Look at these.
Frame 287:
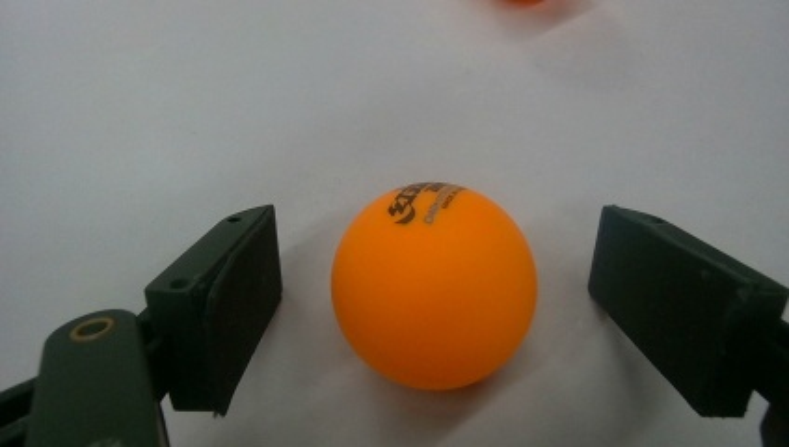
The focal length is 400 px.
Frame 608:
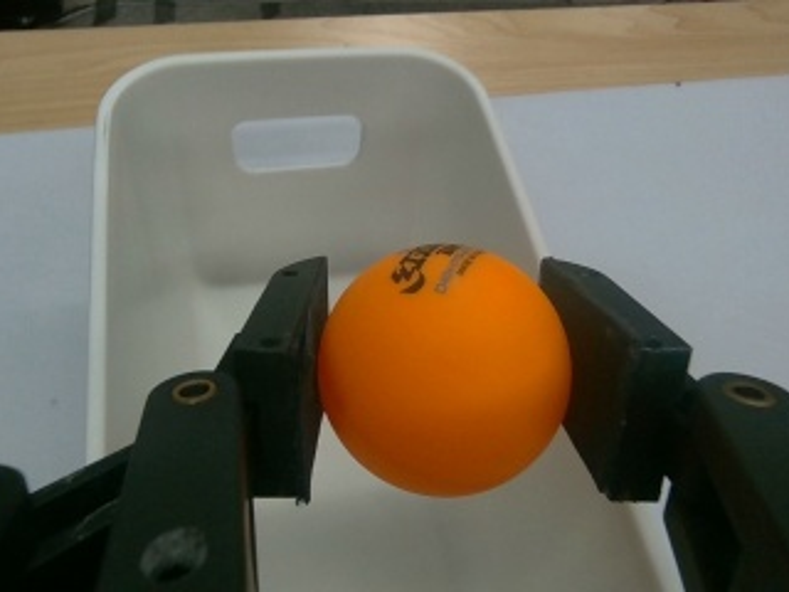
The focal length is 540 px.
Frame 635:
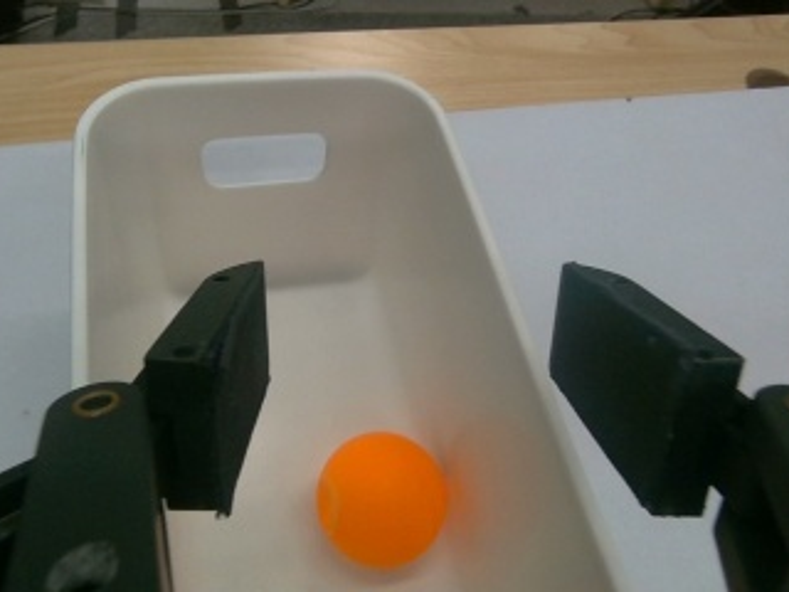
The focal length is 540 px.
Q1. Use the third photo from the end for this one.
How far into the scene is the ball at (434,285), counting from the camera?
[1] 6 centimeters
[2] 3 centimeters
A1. 1

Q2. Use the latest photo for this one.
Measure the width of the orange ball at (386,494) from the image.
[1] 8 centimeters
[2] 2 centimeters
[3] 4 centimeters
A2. 3

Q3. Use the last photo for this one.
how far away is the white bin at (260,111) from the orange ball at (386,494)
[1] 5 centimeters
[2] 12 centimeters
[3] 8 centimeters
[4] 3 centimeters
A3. 2

